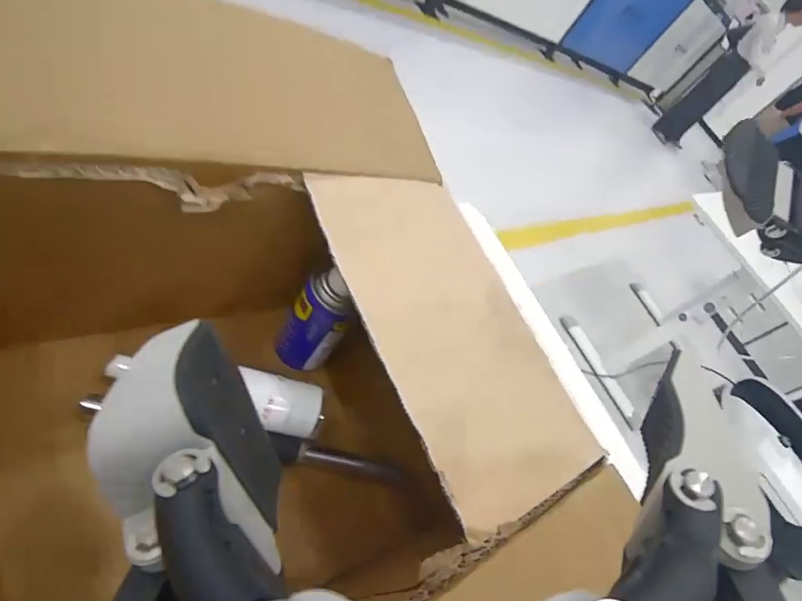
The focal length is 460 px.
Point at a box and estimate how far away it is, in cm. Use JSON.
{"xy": [90, 160], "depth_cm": 20.0}
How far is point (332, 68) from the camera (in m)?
0.320
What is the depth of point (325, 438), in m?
0.362
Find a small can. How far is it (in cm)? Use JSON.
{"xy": [315, 328], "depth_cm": 32.6}
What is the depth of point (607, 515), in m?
0.261
